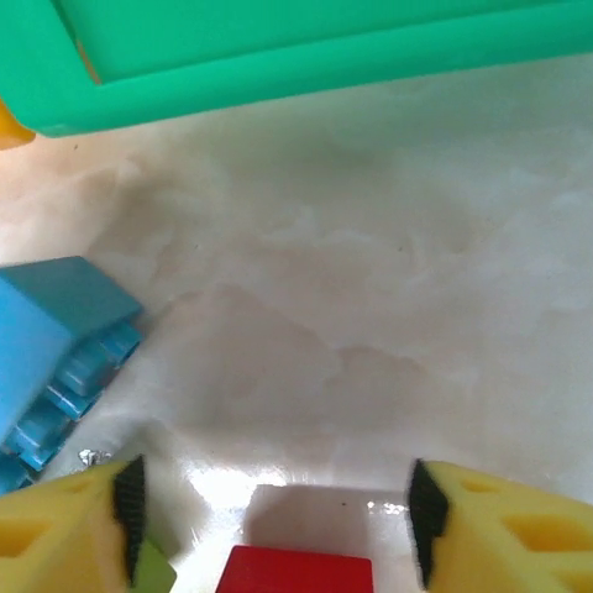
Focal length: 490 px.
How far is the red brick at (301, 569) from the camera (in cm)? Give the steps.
Actual span ~ 3.2 cm
Edge pixels: (225, 569), (372, 569)
Apparent span = 372 - 225 = 147 px
Distance from the camera = focal length * actual span / apparent span = 490 * 3.2 / 147 = 10.7 cm
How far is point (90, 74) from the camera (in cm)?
7.2
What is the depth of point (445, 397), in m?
0.105
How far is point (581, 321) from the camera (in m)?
0.099
